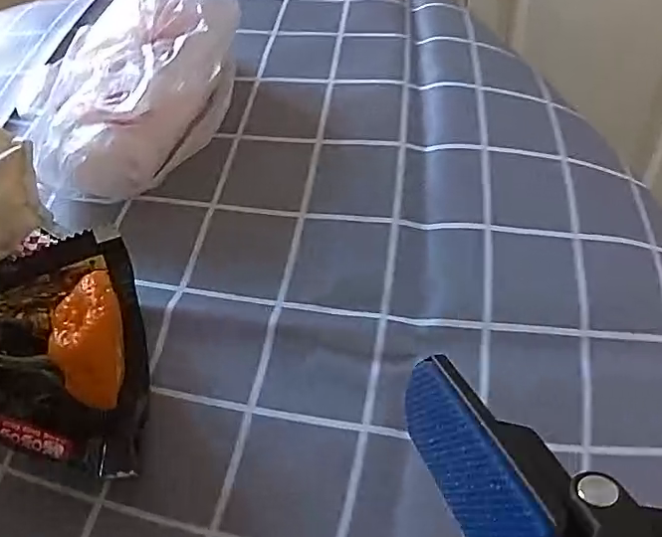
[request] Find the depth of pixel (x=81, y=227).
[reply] Somewhere near 22 cm.
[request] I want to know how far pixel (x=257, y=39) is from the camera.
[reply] 29 cm or so.
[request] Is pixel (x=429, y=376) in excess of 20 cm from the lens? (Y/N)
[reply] N
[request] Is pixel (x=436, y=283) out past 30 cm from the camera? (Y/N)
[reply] N
